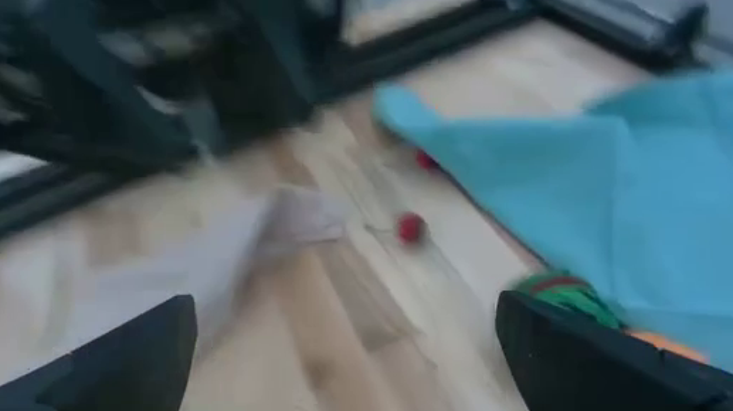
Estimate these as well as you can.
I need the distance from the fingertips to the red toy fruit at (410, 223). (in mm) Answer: 259
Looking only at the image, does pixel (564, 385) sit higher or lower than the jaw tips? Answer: lower
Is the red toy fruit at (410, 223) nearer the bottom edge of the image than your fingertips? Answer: no
